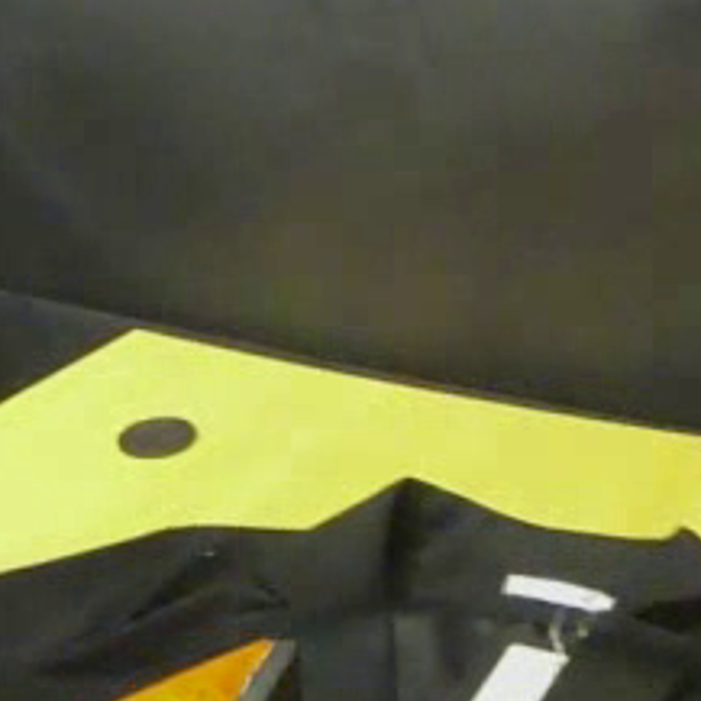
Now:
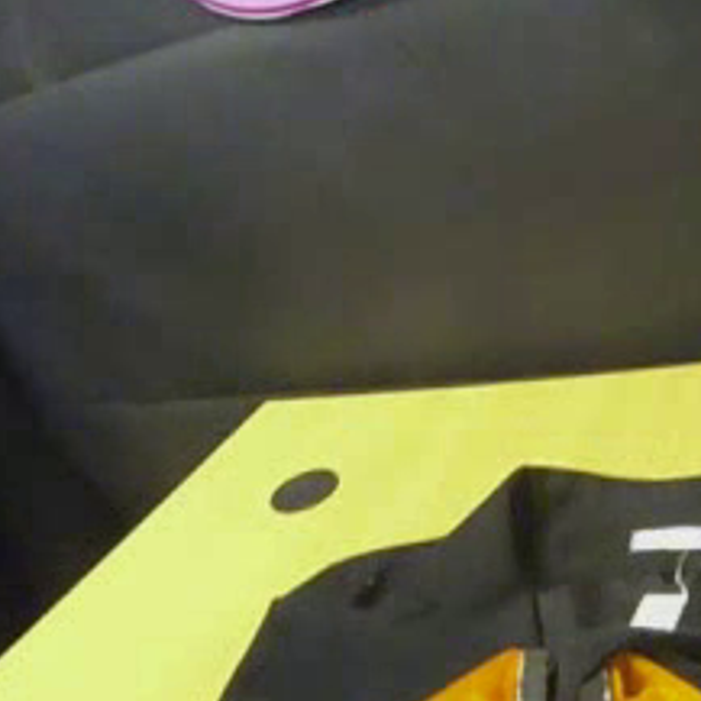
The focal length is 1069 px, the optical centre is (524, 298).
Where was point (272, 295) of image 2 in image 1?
[183, 220]
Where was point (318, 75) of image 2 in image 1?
[314, 11]
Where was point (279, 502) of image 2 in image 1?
[127, 441]
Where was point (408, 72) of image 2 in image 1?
[410, 36]
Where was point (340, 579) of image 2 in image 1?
[179, 545]
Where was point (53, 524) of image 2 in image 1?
out of view
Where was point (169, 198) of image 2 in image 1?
[107, 95]
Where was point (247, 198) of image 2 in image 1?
[187, 118]
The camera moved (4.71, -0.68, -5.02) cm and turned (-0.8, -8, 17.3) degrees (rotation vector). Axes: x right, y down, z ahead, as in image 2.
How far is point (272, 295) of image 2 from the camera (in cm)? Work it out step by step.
Same point in image 1: (183, 220)
Lens distortion: too large to triangulate
Estimated depth: about 96.4 cm
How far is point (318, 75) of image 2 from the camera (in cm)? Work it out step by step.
Same point in image 1: (314, 11)
Lens distortion: too large to triangulate
Estimated depth: about 84.3 cm
